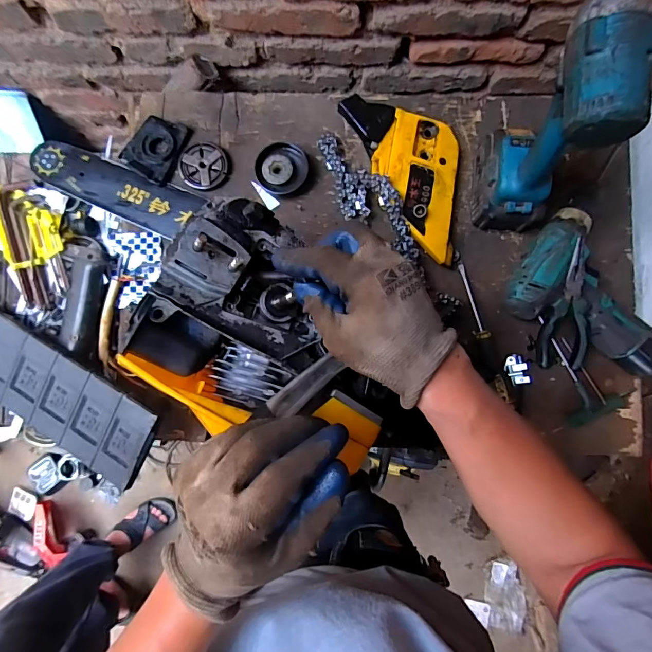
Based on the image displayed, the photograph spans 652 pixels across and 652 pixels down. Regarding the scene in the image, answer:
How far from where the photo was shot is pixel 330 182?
1.805 ft

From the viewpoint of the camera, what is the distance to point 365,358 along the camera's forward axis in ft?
0.904

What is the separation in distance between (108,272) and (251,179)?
0.746 feet

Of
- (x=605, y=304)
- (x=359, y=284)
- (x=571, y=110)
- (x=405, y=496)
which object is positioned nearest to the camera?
(x=359, y=284)

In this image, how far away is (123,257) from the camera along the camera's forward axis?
53.1cm

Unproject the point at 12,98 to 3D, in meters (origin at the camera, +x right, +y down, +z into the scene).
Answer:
(-0.616, -0.445, 0.787)

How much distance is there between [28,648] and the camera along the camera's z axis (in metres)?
0.823

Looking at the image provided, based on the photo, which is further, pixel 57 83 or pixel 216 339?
pixel 57 83

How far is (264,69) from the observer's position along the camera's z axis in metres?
0.734

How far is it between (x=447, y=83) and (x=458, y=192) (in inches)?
14.12

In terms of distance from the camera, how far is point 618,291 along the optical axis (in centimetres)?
52.9

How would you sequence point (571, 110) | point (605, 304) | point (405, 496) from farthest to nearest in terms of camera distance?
1. point (405, 496)
2. point (605, 304)
3. point (571, 110)

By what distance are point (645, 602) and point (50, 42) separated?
1017 millimetres

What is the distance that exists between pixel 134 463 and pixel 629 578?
46.8cm

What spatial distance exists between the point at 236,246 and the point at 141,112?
36.0 cm

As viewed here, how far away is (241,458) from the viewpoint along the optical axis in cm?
23.4

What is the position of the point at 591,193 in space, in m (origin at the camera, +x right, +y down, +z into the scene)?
(0.333, -0.166, 0.503)

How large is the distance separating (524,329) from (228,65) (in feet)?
2.188

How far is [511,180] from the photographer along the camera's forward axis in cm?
45.4

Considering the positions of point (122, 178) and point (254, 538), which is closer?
point (254, 538)

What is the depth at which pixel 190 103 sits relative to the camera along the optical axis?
1.848 feet

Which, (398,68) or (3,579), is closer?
(398,68)

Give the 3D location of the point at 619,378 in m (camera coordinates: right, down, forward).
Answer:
(0.370, 0.066, 0.506)
